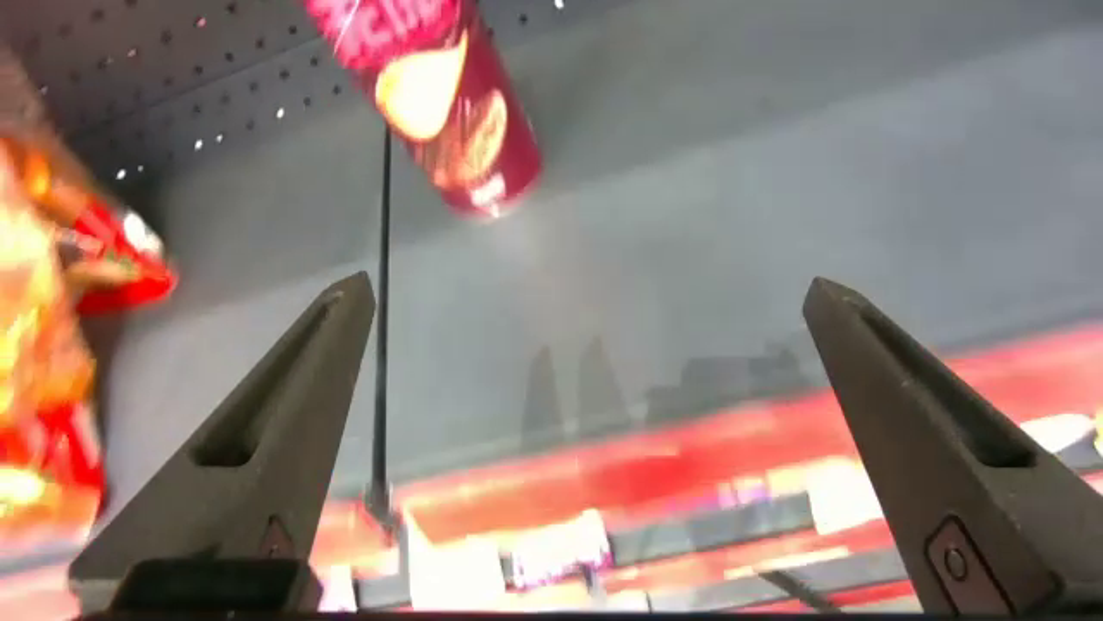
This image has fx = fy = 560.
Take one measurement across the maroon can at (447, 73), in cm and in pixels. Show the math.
True size: about 6.2 cm
Edge pixels: (386, 120), (491, 41)
Size in the image = sqrt((491 - 386)^2 + (120 - 41)^2) = 131 px
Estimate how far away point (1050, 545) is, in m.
0.07
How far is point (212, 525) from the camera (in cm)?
6.9
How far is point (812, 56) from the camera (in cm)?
30.5
